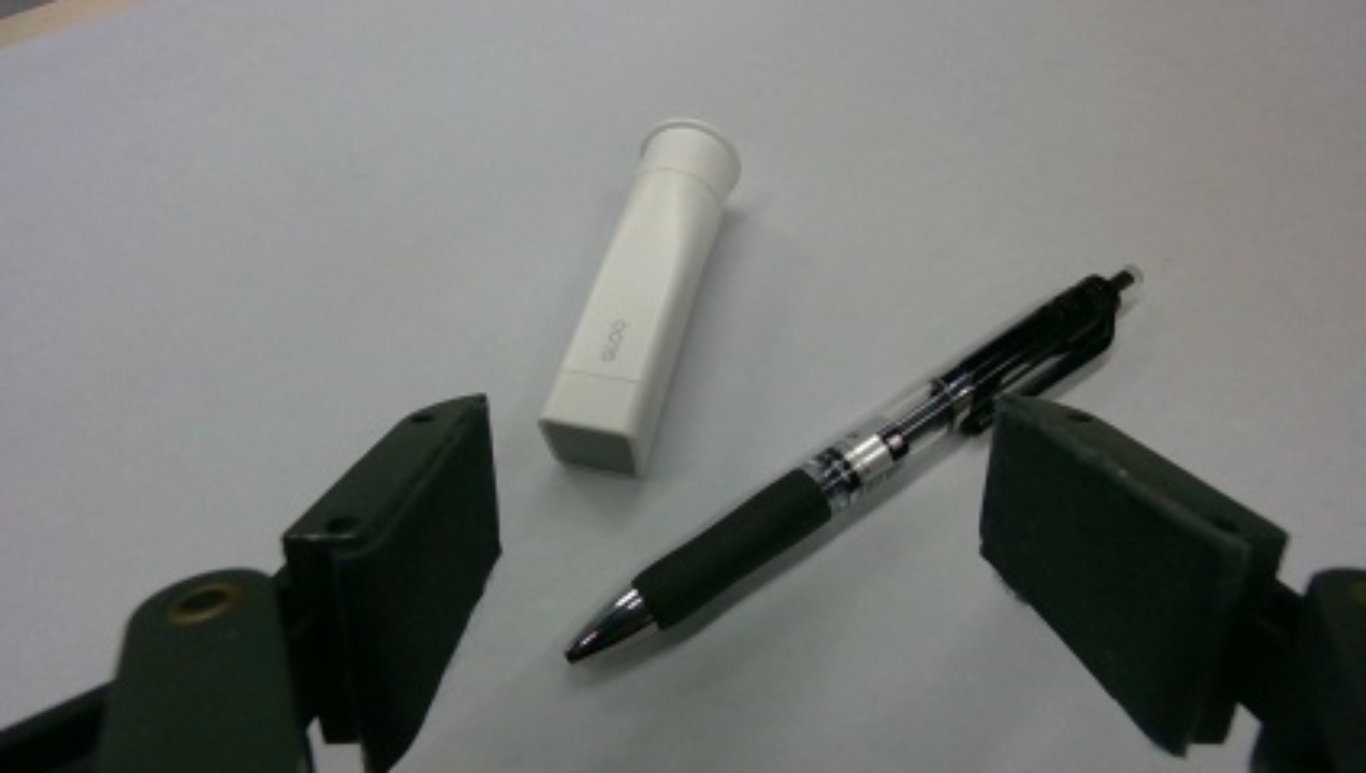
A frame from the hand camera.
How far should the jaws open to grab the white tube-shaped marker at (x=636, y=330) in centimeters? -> Approx. 2.2 centimetres.
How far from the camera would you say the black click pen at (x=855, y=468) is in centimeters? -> Approx. 13.5 centimetres.
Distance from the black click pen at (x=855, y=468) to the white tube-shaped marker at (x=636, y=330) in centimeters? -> Approx. 5.2 centimetres.
